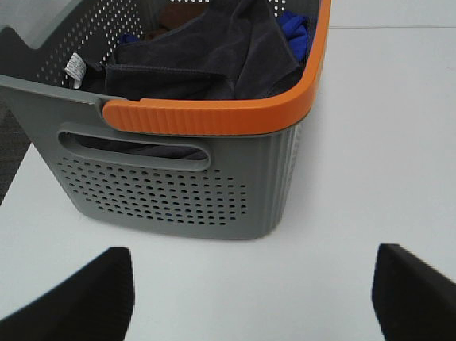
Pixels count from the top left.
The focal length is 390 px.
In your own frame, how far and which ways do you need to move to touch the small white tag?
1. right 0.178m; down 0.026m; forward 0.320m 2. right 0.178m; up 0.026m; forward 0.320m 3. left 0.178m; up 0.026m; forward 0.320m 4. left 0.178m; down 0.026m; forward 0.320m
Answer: 3
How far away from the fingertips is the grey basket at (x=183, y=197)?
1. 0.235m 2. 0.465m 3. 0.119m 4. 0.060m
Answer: 1
